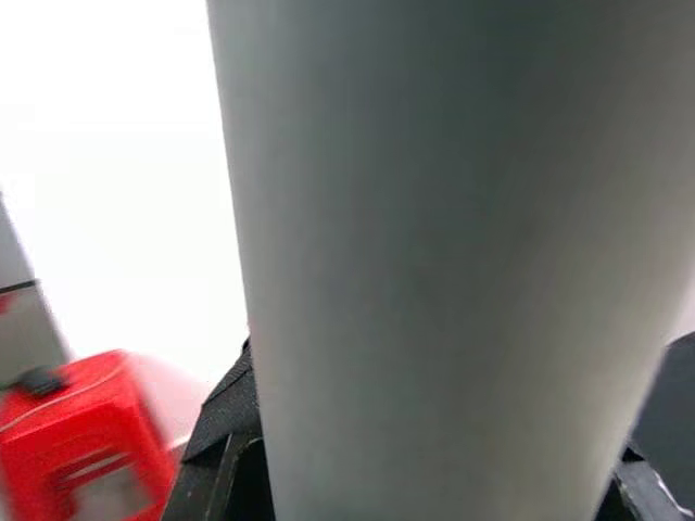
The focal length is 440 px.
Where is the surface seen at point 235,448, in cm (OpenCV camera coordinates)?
(-1.7, 2.7, 6.3)

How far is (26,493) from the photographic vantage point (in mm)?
785

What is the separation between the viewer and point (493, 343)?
0.044 metres

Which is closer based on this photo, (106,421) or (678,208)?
(678,208)

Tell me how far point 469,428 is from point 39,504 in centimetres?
104.8

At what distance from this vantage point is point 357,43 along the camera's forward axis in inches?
1.35

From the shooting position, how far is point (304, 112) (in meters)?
0.038

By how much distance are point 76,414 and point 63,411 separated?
1.13 inches

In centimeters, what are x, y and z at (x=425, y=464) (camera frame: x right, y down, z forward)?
(0.9, 2.5, 5.3)

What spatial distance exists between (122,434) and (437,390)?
1017 mm

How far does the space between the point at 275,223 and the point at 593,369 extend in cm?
3.8

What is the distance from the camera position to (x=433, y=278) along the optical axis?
0.136ft

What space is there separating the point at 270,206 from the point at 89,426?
973mm

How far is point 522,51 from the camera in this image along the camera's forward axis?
0.033m

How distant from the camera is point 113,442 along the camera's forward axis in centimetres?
86.5

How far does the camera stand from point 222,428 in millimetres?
65

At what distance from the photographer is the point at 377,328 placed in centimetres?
4.6

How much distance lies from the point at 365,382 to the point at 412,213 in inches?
0.85

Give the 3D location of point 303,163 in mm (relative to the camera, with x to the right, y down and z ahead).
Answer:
(-4, -9, 40)

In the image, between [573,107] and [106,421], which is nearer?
[573,107]

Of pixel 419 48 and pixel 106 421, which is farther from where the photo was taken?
pixel 106 421
